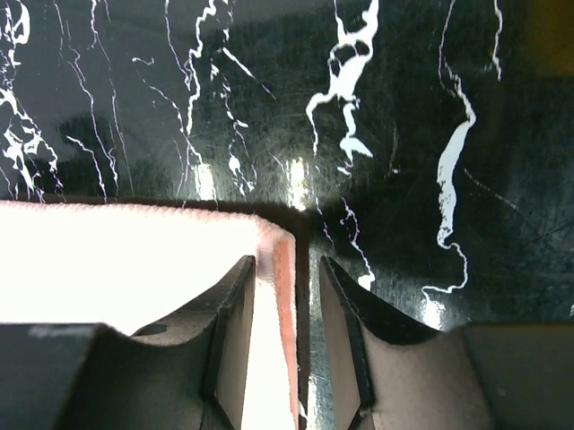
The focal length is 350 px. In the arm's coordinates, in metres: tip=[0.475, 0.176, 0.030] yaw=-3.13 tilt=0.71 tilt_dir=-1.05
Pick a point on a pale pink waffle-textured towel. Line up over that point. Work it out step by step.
Pale pink waffle-textured towel: pixel (120, 266)
Where the gripper would land: (299, 252)
Offset right in the image ≈ -0.103 m
Offset up in the image ≈ -0.019 m
Image right, in the arm's axes = (cos(yaw), sin(yaw)) = (cos(-3.13), sin(-3.13)) = (-1.000, -0.012)
Image up, in the arm's axes = (-sin(yaw), cos(yaw)) = (0.012, -1.000)
Move = offset right × image right + offset up × image up = -0.103 × (-1.000, -0.012) + (-0.019) × (0.012, -1.000) = (0.103, 0.020) m
Target = tip + move = (0.475, 0.176) + (0.103, 0.020) = (0.578, 0.196) m
Distance to move = √(0.103² + 0.020²) = 0.105 m
Already lined up (within 0.02 m)? 0.105 ≥ 0.02, so no
